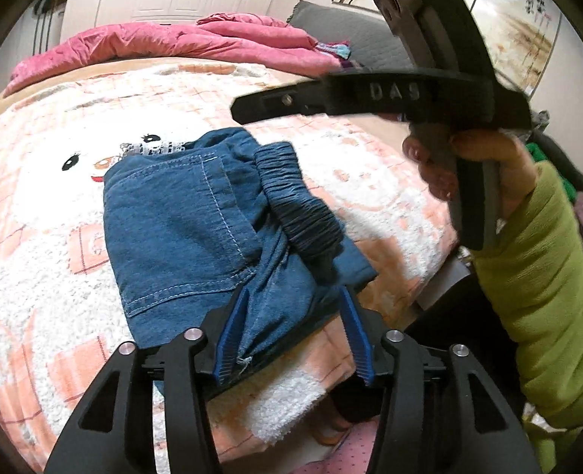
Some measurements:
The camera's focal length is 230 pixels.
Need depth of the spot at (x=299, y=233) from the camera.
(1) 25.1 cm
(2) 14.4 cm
2
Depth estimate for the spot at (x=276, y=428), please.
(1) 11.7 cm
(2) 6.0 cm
1
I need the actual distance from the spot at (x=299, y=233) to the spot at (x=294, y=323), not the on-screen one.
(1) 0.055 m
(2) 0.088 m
1
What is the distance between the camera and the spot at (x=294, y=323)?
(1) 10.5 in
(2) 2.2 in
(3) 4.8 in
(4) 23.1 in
3
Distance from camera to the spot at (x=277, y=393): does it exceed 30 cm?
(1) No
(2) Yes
1
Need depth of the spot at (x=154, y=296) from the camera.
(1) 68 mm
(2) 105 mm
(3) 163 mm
2
